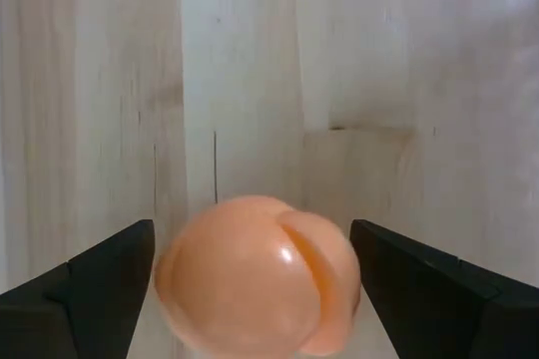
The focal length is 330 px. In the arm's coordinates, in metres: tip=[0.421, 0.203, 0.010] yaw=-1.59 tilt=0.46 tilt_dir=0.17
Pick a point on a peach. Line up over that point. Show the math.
Peach: at (257, 276)
Going straight down, the gripper lands at: (263, 233)
Gap right in the image ~ -0.002 m
Gap up in the image ~ -0.008 m
Image right, in the arm's axes = (cos(yaw), sin(yaw)) = (cos(-1.59), sin(-1.59)) = (-0.019, -1.000)
Image up, in the arm's axes = (-sin(yaw), cos(yaw)) = (1.000, -0.019)
Move = gap right * image right + gap up * image up = -0.002 * (-0.019, -1.000) + (-0.008) * (1.000, -0.019) = (-0.008, 0.002) m
New position = tip + move = (0.421, 0.203) + (-0.008, 0.002) = (0.413, 0.205) m
Length of the move = sqrt((-0.008)**2 + 0.002**2) = 0.008 m
Lined up before the move (within 0.02 m)? 0.008 < 0.02, so yes
